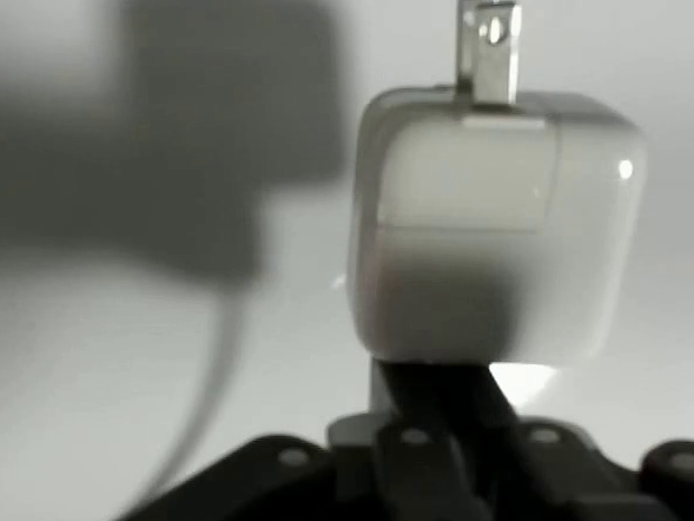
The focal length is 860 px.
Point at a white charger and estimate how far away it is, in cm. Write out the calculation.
Pixel: (497, 167)
Opposite edges: (488, 362), (510, 0)
Apparent span = √((510 − 488)² + (362 − 0)²) = 363 px
Physical span ≈ 5.9 cm
Distance = focal length × physical span ÷ apparent span = 860 × 5.9 ÷ 363 = 14.0 cm
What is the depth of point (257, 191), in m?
0.22
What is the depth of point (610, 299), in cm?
14.8
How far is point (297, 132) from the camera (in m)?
0.22
